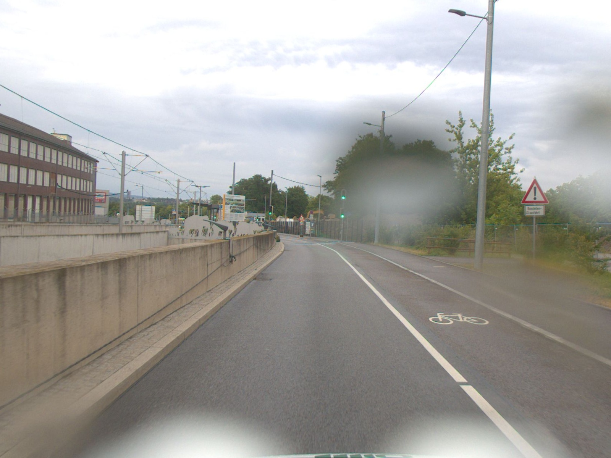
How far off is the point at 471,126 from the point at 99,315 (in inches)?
2286

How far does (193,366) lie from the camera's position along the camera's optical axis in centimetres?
668

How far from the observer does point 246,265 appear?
1988 cm

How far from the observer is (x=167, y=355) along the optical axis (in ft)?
23.4

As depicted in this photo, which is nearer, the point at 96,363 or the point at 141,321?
the point at 96,363

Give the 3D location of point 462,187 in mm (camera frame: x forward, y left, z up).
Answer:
(57993, -14941, 3716)

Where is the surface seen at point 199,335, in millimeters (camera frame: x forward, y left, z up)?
(8478, 1437, -1386)

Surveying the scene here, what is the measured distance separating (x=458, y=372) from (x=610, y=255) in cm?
1574

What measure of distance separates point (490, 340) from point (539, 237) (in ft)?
53.7

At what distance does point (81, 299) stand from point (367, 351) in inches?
136

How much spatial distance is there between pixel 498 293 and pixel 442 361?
7488 millimetres

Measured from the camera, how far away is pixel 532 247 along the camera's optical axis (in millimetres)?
23331

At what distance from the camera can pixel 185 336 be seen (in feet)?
27.0

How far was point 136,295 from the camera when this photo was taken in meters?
7.69

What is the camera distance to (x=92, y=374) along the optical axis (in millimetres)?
5748

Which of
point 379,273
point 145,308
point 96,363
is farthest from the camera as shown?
point 379,273

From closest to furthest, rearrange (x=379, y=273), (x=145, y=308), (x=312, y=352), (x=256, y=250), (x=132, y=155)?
1. (x=312, y=352)
2. (x=145, y=308)
3. (x=379, y=273)
4. (x=256, y=250)
5. (x=132, y=155)

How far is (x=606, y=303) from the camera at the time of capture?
12177mm

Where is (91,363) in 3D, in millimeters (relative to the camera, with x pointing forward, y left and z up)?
(6066, 2070, -1245)

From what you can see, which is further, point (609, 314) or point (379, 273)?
point (379, 273)

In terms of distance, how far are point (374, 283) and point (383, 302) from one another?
4120mm

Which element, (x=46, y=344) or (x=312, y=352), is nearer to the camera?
(x=46, y=344)

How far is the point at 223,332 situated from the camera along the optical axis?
28.9ft
